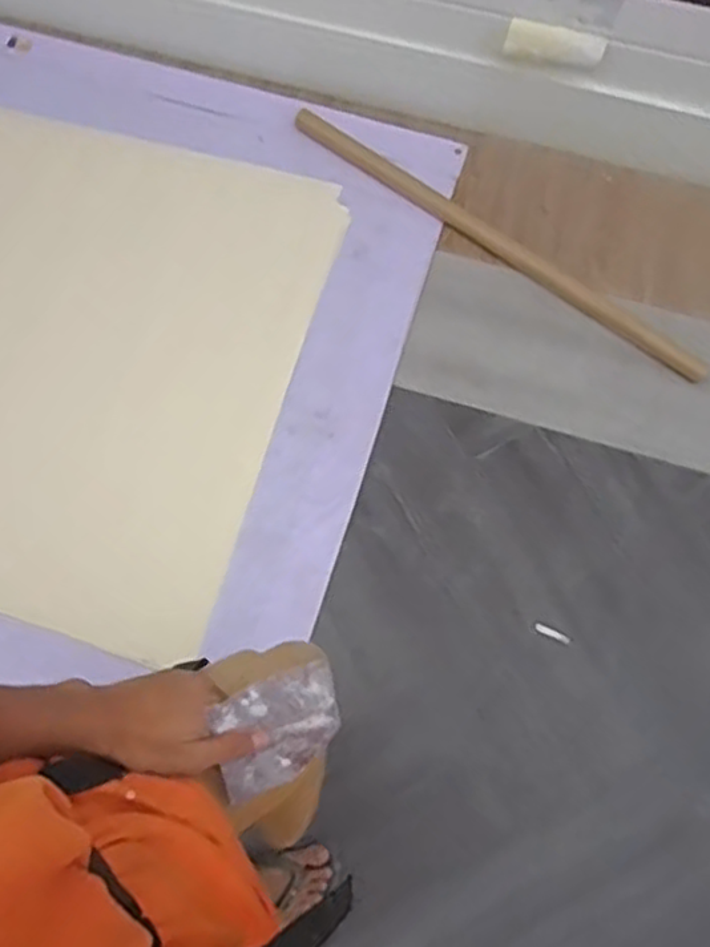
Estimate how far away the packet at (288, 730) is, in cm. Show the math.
Edges: (220, 772), (339, 713)
Real size: about 10.6 cm
Size in pixels = sqrt((339 - 220)^2 + (772 - 713)^2) = 133 px
Focal length: about 820 px
Depth = focal length * real size / size in pixels = 820 * 10.6 / 133 = 65.4 cm
